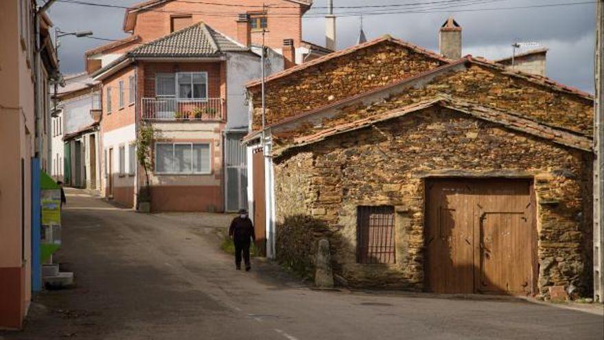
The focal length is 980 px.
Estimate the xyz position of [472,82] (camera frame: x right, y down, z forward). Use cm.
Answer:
(455, -234, 2600)

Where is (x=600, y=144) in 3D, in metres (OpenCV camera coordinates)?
(5.71, -0.49, 18.67)

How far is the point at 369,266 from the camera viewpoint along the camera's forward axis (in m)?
22.5

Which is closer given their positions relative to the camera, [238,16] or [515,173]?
[515,173]

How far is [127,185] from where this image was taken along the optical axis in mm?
44281

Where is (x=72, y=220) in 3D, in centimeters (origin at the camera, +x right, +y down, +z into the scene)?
(-813, 177, 3453)

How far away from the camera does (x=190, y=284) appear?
2056 cm

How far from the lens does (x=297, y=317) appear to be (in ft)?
51.2

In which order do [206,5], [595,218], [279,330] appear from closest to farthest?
[279,330], [595,218], [206,5]

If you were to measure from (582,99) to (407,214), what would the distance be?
666 cm

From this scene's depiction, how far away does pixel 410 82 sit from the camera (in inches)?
1044

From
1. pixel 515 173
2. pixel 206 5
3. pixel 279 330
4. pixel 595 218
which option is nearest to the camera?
pixel 279 330

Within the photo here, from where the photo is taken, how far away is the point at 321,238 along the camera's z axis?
22500 mm

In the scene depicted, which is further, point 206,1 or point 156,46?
point 206,1

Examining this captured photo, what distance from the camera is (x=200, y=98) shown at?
41.4 metres

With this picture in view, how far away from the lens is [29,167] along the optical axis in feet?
53.6

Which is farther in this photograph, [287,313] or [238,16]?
[238,16]

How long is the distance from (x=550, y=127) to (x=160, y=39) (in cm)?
2216

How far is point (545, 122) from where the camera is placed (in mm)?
26000

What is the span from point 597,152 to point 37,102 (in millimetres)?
11383

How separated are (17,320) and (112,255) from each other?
40.3 feet

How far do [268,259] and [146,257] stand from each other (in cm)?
369

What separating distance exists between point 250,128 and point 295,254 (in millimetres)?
6616
